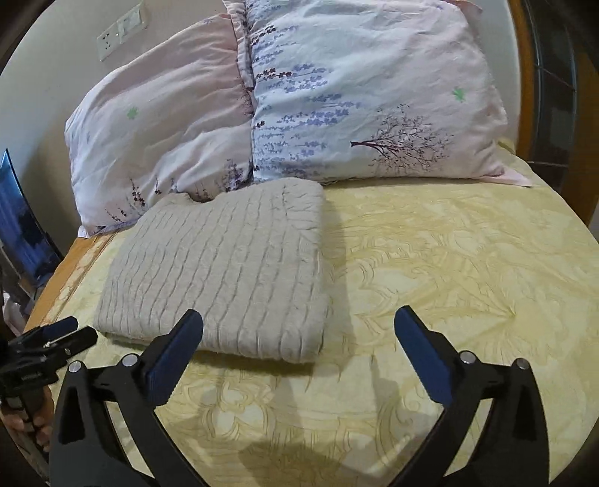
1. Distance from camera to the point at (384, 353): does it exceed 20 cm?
no
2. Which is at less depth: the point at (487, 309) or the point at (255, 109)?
the point at (487, 309)
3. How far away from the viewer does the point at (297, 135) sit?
29.1 cm
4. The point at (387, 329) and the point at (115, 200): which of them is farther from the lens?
the point at (115, 200)
